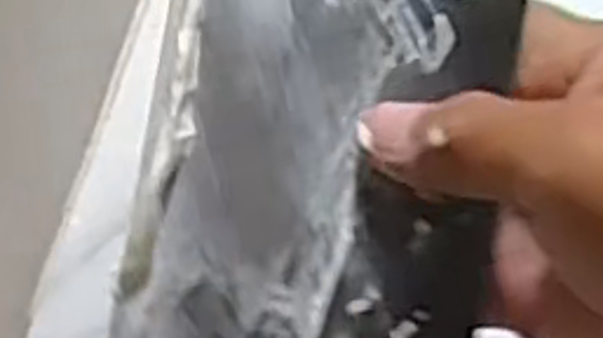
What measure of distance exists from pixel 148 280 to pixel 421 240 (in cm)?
7.1

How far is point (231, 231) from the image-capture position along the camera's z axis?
1.135 feet

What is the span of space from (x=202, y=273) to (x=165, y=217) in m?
0.018

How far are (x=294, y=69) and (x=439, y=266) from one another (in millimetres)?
61

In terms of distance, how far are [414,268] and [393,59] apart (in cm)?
5.1

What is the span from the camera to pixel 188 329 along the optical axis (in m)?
0.347

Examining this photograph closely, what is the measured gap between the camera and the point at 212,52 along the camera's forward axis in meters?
0.352

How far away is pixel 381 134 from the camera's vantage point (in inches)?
12.75

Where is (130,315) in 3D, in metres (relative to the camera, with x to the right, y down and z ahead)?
(-0.043, 0.037, 0.352)

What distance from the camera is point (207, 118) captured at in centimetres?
35.0

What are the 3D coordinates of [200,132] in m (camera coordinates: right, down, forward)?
(-0.026, -0.009, 0.350)

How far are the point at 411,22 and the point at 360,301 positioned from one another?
6.9 centimetres

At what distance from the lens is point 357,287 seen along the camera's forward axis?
0.334m

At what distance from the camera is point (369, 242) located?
33.4 cm

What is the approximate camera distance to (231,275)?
34.4 cm

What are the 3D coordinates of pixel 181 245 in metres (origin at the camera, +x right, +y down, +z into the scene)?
(-0.030, 0.019, 0.350)

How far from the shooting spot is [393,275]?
0.331 meters
